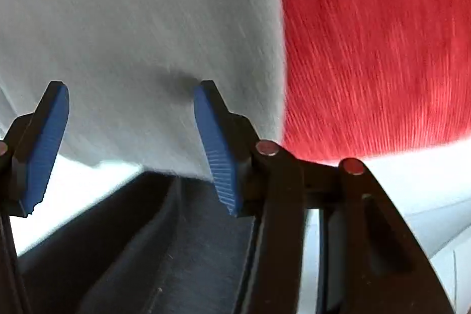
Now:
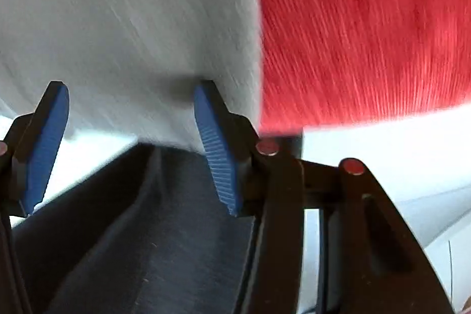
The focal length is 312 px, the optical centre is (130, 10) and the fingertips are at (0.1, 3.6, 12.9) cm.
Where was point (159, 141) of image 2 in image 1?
[174, 167]
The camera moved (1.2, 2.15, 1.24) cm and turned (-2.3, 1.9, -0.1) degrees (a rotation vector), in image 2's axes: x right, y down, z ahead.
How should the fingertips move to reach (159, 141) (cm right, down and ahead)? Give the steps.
Match in image 1: (174, 167)
Lens distortion: too large to triangulate
Estimated depth ~ 15.9 cm
Right of the camera ~ 1.5 cm
Down from the camera ~ 7.1 cm
From the fingertips = (right, down, depth) - fingertips = (1.5, 7.1, 15.9) - (0.1, 3.6, 12.9) = (1.4, 3.5, 3.0) cm
Would the fingertips close on that exact spot? no
